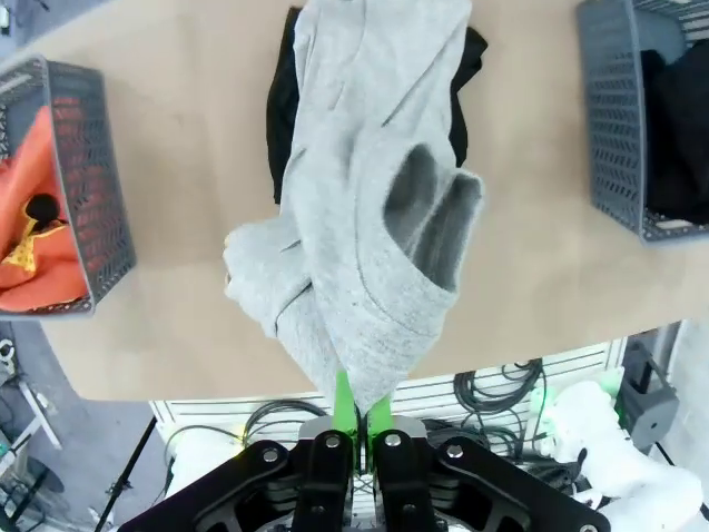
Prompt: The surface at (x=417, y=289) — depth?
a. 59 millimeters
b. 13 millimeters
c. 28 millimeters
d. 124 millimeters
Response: d. 124 millimeters

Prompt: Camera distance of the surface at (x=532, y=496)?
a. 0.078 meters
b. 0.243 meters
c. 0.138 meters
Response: a. 0.078 meters

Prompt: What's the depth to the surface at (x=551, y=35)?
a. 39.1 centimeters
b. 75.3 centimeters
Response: a. 39.1 centimeters

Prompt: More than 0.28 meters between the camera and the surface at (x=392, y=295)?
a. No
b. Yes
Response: a. No

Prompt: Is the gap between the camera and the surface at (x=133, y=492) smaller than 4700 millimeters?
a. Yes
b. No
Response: a. Yes

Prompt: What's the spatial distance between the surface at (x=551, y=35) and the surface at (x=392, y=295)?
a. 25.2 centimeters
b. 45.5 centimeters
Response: b. 45.5 centimeters

